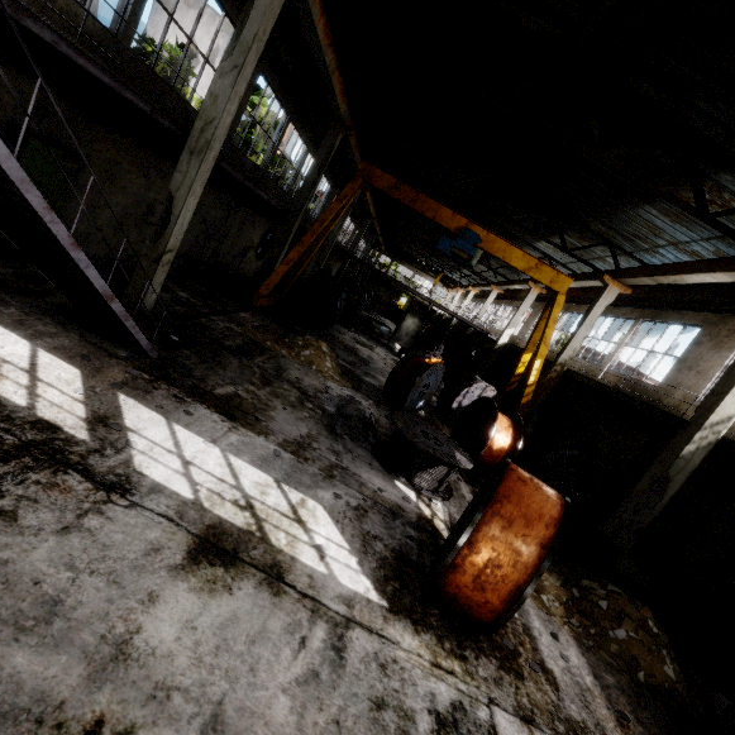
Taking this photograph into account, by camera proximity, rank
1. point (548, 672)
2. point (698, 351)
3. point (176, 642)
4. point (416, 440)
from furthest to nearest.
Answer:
point (698, 351) > point (416, 440) > point (548, 672) > point (176, 642)

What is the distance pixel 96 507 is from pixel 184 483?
1.06 metres

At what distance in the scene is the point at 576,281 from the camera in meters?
19.1

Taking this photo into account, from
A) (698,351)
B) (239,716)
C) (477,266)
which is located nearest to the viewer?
(239,716)

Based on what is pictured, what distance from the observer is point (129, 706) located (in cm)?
270

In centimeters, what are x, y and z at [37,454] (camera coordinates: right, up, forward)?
(-346, -92, 417)

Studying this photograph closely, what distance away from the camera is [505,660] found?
200 inches

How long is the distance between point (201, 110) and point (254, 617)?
359 inches

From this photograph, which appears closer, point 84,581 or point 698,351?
point 84,581

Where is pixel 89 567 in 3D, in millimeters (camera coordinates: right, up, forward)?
(-2378, -1708, 3399)

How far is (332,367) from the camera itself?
42.6 ft

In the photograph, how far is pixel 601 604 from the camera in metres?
7.06

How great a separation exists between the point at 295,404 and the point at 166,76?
22423mm

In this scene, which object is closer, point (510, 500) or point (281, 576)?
point (281, 576)

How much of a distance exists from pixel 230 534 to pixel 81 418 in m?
2.45

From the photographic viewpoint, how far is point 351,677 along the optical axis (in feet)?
12.3

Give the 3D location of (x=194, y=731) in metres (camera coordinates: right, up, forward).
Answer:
(-1.20, -2.52, 2.76)

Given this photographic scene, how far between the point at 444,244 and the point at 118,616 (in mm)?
15094

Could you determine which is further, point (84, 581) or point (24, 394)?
point (24, 394)

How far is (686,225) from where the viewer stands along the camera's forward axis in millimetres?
13154

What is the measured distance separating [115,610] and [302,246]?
13.9 m

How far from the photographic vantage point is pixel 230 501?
508cm

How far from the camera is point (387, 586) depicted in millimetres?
5189
